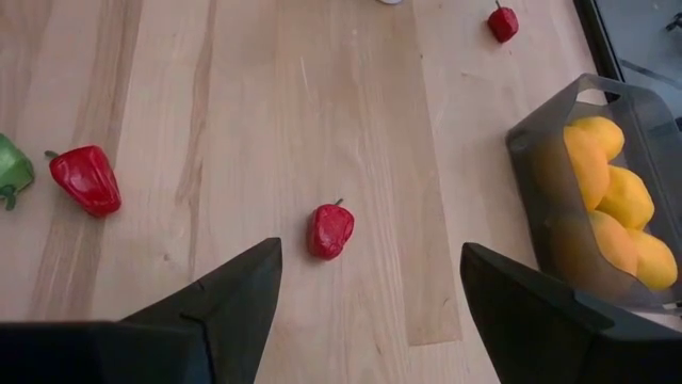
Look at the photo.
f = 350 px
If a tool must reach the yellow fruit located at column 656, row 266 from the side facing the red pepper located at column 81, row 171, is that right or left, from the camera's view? left
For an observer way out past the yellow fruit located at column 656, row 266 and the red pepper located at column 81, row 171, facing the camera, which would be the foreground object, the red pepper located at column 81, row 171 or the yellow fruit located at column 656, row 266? the yellow fruit
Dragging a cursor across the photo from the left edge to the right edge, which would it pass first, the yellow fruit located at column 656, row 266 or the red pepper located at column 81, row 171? the red pepper
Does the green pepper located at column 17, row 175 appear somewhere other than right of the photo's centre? yes
